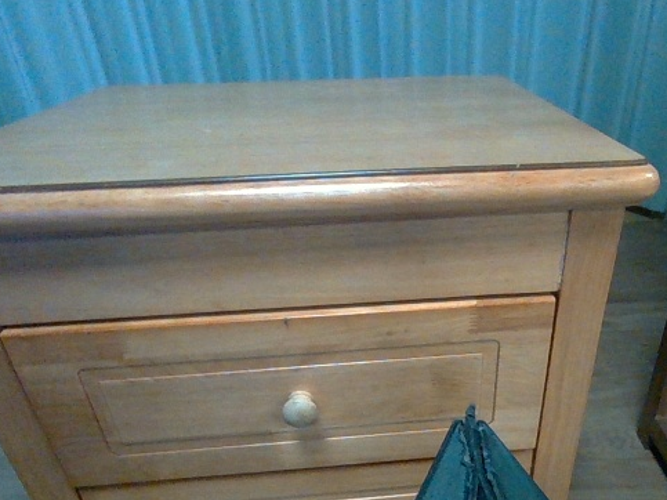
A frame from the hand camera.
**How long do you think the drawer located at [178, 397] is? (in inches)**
14.7

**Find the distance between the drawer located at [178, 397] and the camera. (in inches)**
15.7

